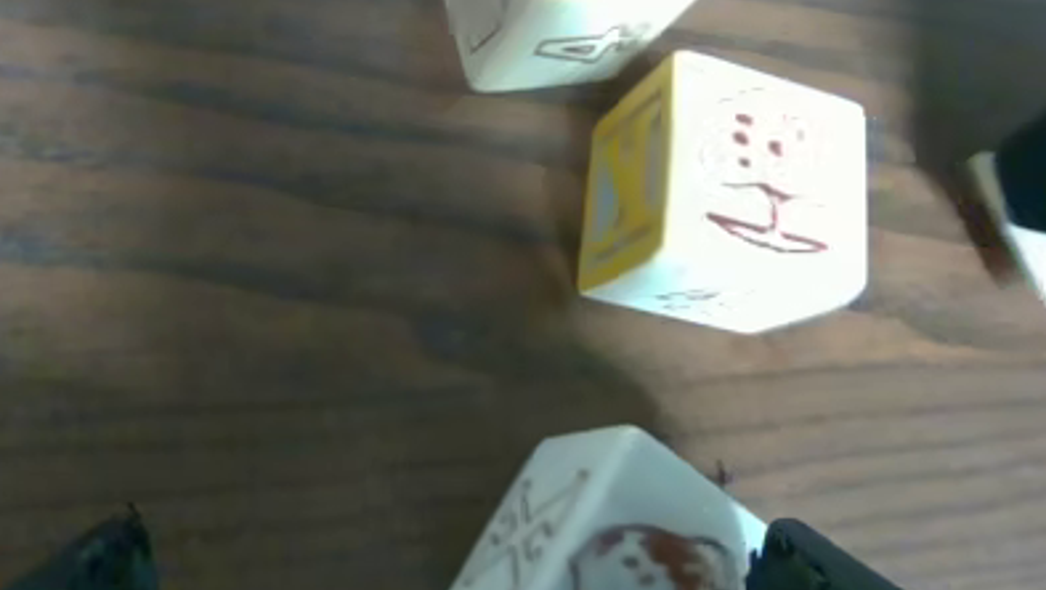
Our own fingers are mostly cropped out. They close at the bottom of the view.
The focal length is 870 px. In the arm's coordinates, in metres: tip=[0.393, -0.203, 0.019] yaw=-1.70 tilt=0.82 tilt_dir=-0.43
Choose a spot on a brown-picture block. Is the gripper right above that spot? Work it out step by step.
Brown-picture block: at (622, 580)
Going straight down, the gripper lands at: (386, 559)
Error right in the image ~ 0.020 m
Error up in the image ~ -0.001 m
Image right, in the arm's axes = (cos(yaw), sin(yaw)) = (cos(-1.70), sin(-1.70)) = (-0.129, -0.992)
Image up, in the arm's axes = (-sin(yaw), cos(yaw)) = (0.992, -0.129)
Move = error right * image right + error up * image up = 0.020 * (-0.129, -0.992) + (-0.001) * (0.992, -0.129) = (-0.004, -0.020) m
Goal = tip + move = (0.393, -0.203) + (-0.004, -0.020) = (0.389, -0.223) m
Distance to move = sqrt((-0.004)**2 + (-0.020)**2) = 0.02040 m
Lined up (within 0.02 m)? 0.02040 >= 0.02, so no
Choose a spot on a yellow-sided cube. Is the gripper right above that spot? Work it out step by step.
Yellow-sided cube: at (728, 190)
Going straight down, the gripper lands at: (386, 559)
Error right in the image ~ 0.039 m
Error up in the image ~ 0.049 m
Image right, in the arm's axes = (cos(yaw), sin(yaw)) = (cos(-1.70), sin(-1.70)) = (-0.129, -0.992)
Image up, in the arm's axes = (-sin(yaw), cos(yaw)) = (0.992, -0.129)
Move = error right * image right + error up * image up = 0.039 * (-0.129, -0.992) + 0.049 * (0.992, -0.129) = (0.044, -0.045) m
Goal = tip + move = (0.393, -0.203) + (0.044, -0.045) = (0.437, -0.248) m
Distance to move = sqrt(0.044**2 + (-0.045)**2) = 0.063 m
Lined up (within 0.02 m)? 0.063 >= 0.02, so no
